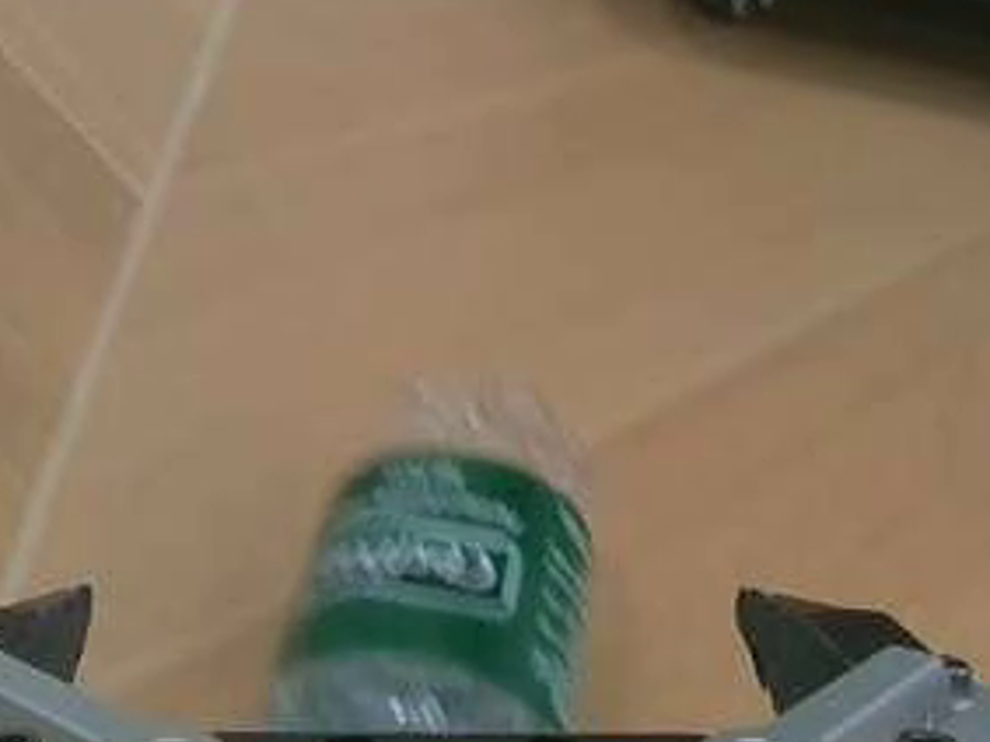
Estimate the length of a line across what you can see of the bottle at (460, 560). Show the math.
Physical size ~ 5.6 cm
Edges: (313, 560), (589, 560)
Apparent size = 589 - 313 = 276 px
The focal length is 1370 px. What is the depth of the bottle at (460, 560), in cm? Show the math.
Distance = focal length * physical size / apparent size = 1370 * 5.6 / 276 = 27.8 cm
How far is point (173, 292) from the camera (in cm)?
39.4
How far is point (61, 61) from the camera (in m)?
0.470
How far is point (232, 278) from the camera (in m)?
0.405
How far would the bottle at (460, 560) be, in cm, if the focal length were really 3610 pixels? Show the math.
Distance = focal length * physical size / apparent size = 3610 * 5.6 / 276 = 73.2 cm
